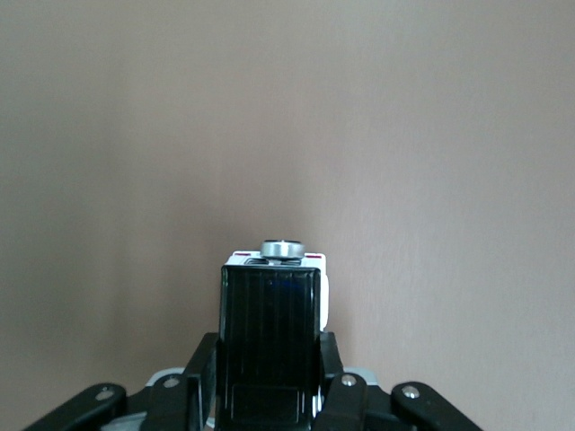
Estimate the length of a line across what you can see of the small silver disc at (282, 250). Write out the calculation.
Actual size ≈ 1.8 cm
Endpoints: (260, 250), (305, 250)
Size in pixels = 305 − 260 = 45 px
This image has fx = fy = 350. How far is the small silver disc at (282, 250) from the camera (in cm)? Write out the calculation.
Distance from the camera = focal length × actual size ÷ size in pixels = 350 × 1.8 ÷ 45 = 14.0 cm
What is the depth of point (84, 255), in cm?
19.4
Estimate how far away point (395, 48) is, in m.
0.20
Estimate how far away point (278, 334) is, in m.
0.13
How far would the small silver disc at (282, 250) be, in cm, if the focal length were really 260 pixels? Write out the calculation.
Distance from the camera = focal length × actual size ÷ size in pixels = 260 × 1.8 ÷ 45 = 10.4 cm
